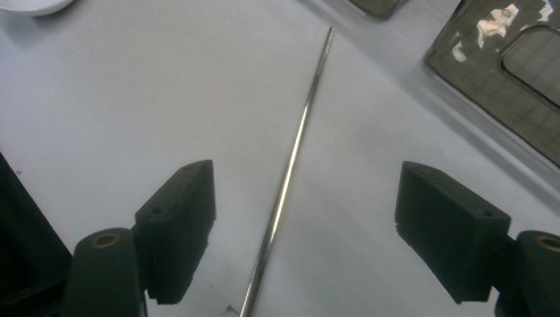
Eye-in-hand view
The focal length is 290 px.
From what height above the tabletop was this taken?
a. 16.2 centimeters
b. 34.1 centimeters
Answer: a. 16.2 centimeters
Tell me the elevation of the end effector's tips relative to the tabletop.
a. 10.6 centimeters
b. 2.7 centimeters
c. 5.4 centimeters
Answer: c. 5.4 centimeters
